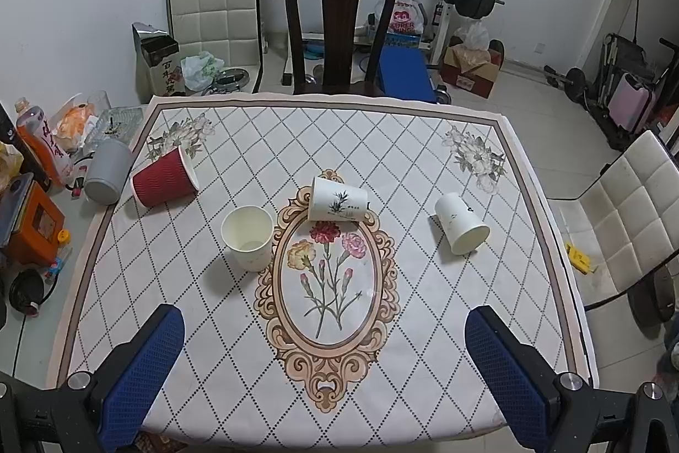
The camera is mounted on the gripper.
Operator: One person says the white flowered cup near <333, 200> is left of the red cup near <168, 177> in the camera view; another says right. Which word did the correct person use: right or left?
Robot: right
Operator: Passing an item from the spot of the red cup near <168, 177> to the spot of the white flowered cup near <333, 200>, which image direction does it move: right or left?
Robot: right
